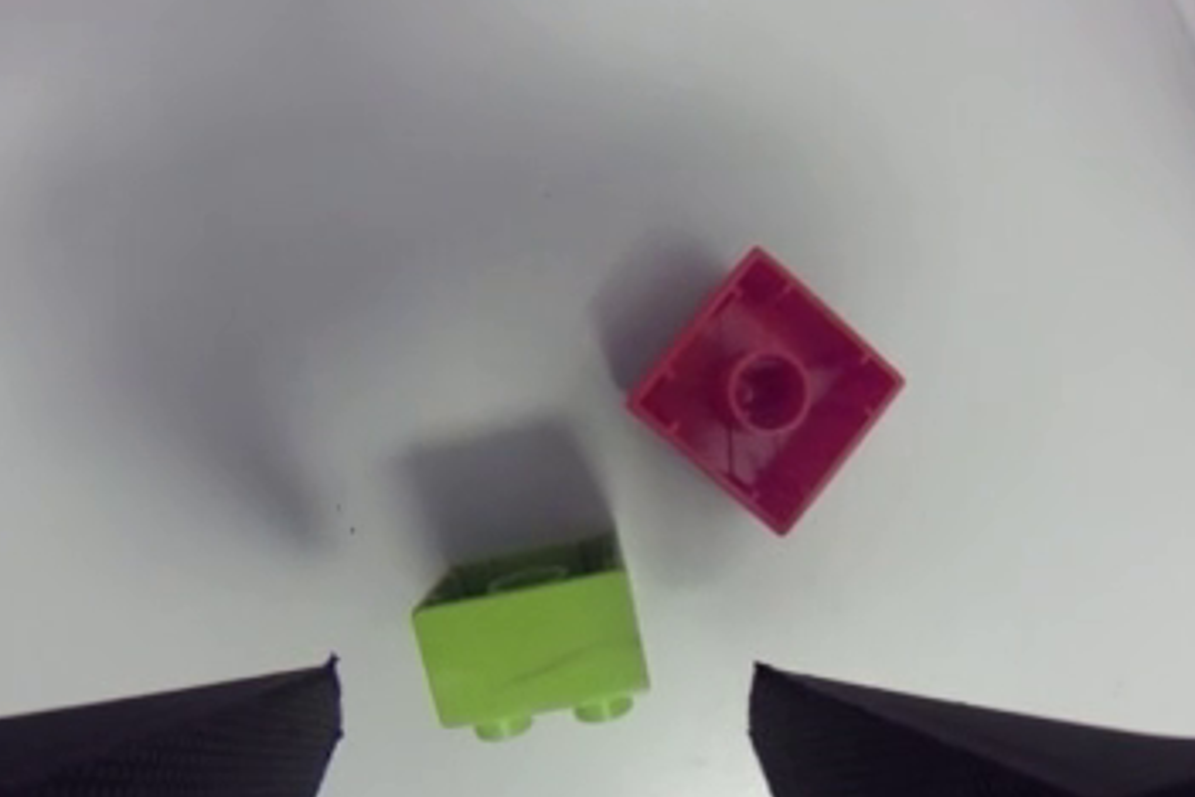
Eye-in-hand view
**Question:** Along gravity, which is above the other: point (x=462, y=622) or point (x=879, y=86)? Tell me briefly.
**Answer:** It's point (x=462, y=622).

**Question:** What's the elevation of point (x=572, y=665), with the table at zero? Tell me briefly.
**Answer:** Its height is 30 mm.

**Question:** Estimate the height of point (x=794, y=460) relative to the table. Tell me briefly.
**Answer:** It's 16 mm up.

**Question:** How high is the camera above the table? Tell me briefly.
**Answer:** It's 136 mm up.

